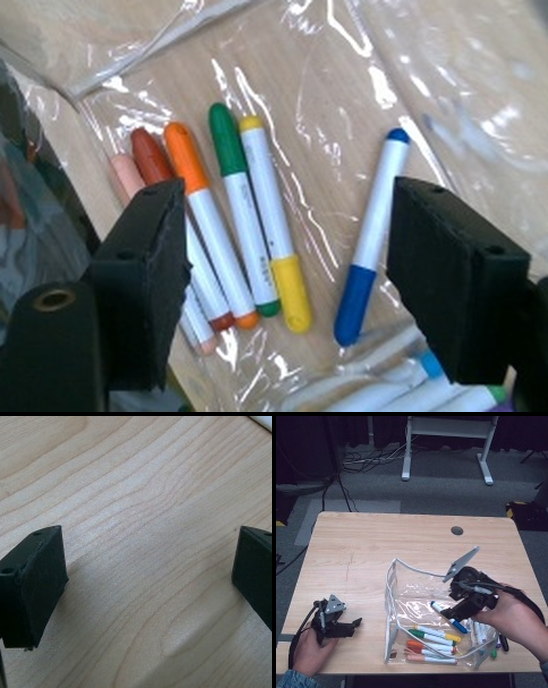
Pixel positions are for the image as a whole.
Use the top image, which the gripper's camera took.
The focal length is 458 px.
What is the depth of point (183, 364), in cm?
28.3
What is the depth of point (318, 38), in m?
0.304
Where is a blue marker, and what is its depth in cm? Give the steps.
Location: (372, 236)
Opposite edges: (343, 346), (402, 129)
Apparent size = √((402 − 343)² + (346 − 129)²) = 225 px
Real size ≈ 13.8 cm
Distance = focal length × real size / apparent size = 458 × 13.8 / 225 = 28.1 cm
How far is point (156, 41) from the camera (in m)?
0.302
